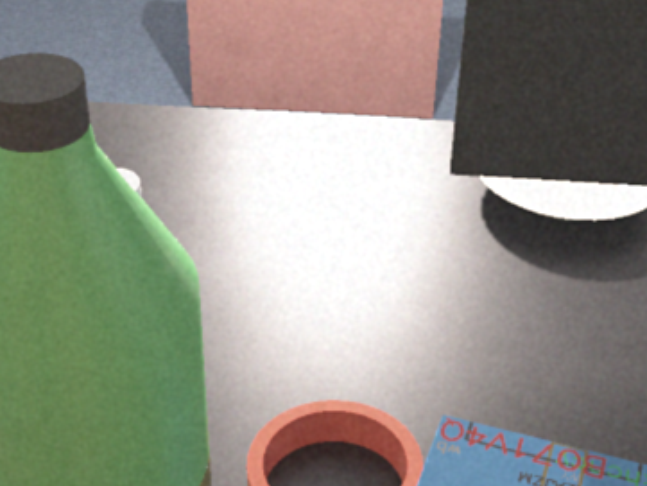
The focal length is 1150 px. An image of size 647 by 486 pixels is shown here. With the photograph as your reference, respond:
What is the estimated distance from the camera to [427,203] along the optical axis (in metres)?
0.84

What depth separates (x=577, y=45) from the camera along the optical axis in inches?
24.60

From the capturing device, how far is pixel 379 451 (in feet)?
2.09

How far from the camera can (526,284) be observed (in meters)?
0.76

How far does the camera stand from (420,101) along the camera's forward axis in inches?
89.22

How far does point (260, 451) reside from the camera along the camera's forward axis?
60.7cm

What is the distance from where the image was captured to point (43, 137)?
1.080ft

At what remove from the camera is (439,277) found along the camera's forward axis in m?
0.77

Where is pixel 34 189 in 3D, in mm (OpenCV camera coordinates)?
(-83, -15, 337)

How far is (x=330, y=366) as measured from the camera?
695mm
